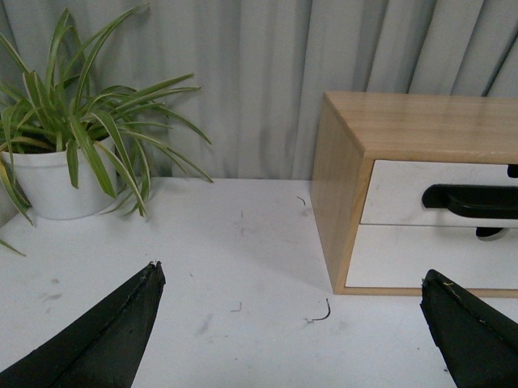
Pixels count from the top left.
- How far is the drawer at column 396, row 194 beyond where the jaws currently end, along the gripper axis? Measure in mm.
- 224 mm
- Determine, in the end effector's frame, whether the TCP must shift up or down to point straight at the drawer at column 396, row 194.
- Down
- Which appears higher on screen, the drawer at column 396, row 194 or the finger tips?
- The drawer at column 396, row 194
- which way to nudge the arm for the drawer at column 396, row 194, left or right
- Right
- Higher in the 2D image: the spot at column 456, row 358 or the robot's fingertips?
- The robot's fingertips
